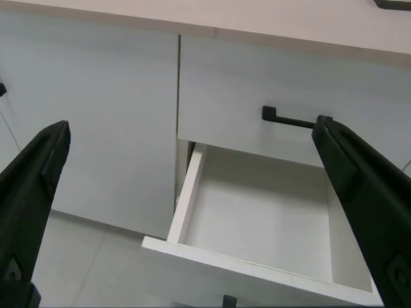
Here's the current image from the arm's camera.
Q: Say how far pixel (x=18, y=140) is from the open white drawer at (x=270, y=218).
A: Best guess: 0.592 m.
Q: How far does pixel (x=315, y=35) lie from the point of view of this shot?
A: I'd estimate 0.411 m.
Q: In this picture, how far from the camera is the open white drawer at (x=270, y=218)?
A: Approximately 0.704 m.
